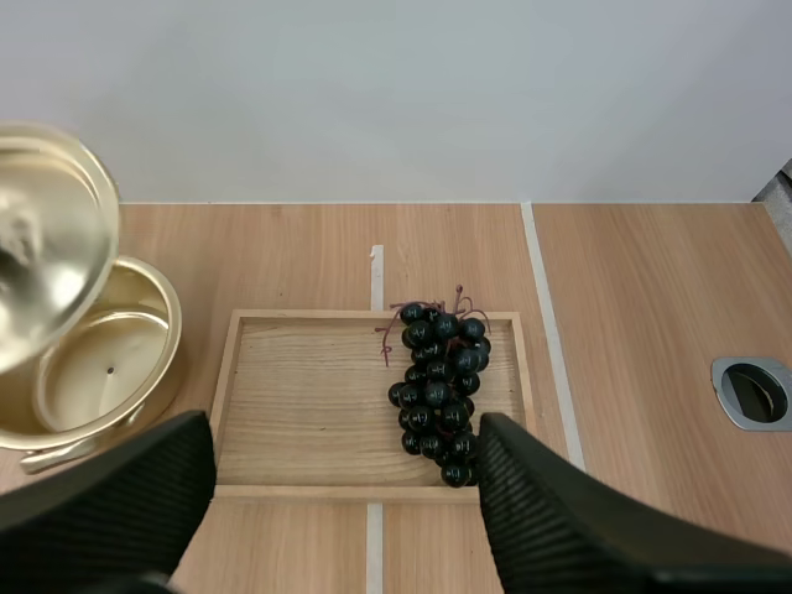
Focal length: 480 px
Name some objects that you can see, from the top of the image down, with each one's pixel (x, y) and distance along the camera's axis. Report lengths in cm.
gold pot lid: [60, 204], 28.9 cm
black grape bunch: [449, 350], 39.4 cm
gold metal pot: [121, 365], 41.8 cm
wooden tray: [302, 408], 40.3 cm

